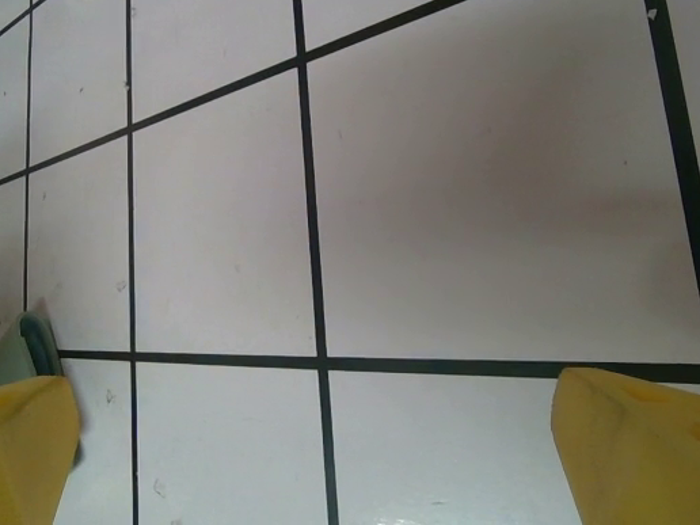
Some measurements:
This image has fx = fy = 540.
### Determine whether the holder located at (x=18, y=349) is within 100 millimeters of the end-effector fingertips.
no

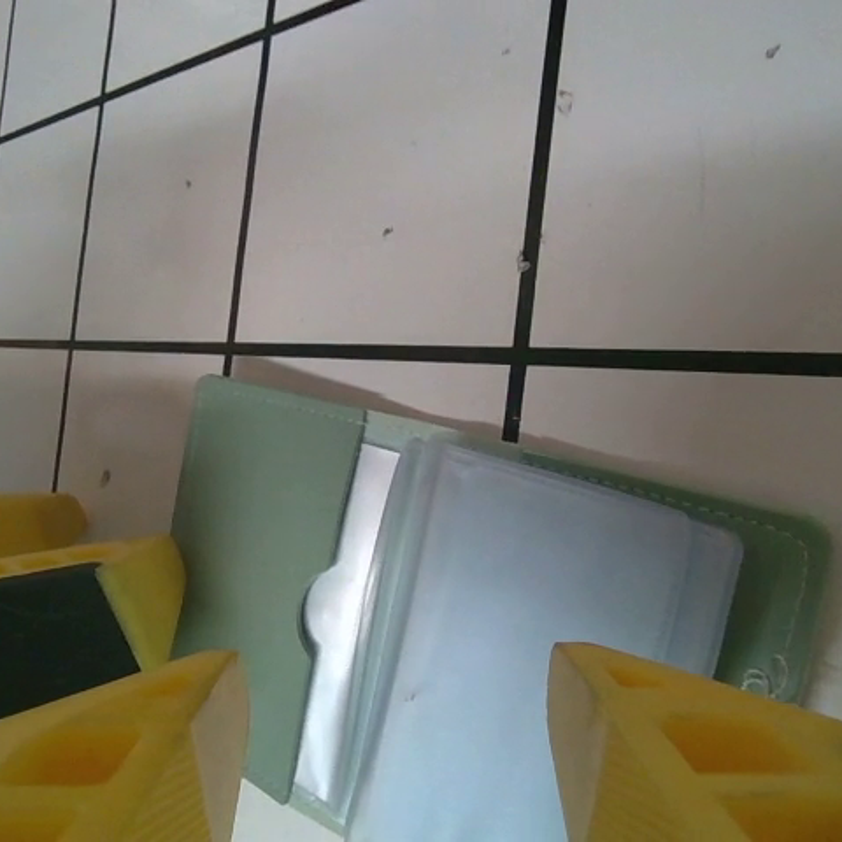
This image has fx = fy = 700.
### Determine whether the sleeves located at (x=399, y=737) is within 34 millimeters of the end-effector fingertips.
no

